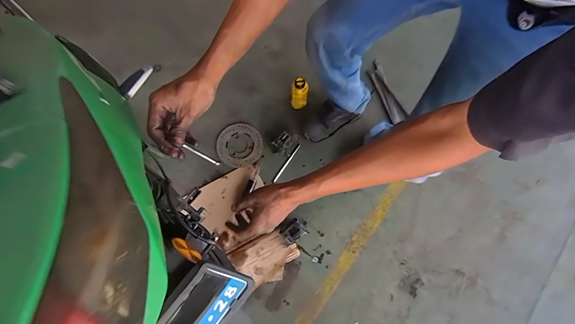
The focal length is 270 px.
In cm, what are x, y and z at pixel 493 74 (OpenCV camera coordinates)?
(32.9, -14.0, 42.7)

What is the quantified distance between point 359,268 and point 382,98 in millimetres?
666

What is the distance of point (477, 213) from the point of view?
0.99 metres

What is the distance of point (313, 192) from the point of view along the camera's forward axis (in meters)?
0.43

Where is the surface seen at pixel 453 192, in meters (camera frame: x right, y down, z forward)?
(0.606, 0.112, 0.974)

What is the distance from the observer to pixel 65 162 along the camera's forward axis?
0.686 ft

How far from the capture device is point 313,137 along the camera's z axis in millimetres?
1006

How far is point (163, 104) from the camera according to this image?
0.39 meters

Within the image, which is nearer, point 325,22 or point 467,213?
point 325,22

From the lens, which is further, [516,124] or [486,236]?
[486,236]

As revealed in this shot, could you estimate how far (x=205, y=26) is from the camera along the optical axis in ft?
4.20

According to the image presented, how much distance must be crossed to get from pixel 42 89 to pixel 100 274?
21.3 cm

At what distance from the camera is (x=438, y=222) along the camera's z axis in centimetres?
95.5

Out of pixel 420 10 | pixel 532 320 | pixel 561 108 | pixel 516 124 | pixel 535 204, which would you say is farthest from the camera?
pixel 535 204

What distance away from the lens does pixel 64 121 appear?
0.788 ft

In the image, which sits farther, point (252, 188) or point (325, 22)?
point (252, 188)

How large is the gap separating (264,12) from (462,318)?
1.10 meters

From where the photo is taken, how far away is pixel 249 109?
110.8 cm

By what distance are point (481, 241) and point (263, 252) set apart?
77.3 centimetres

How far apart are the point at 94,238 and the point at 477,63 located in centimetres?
57.0

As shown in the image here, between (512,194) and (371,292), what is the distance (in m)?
0.66

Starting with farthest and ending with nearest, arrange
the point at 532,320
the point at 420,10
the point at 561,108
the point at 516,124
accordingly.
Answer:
the point at 532,320 → the point at 420,10 → the point at 516,124 → the point at 561,108

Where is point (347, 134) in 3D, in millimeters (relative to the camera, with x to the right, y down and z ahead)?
(239, -110, 1065)
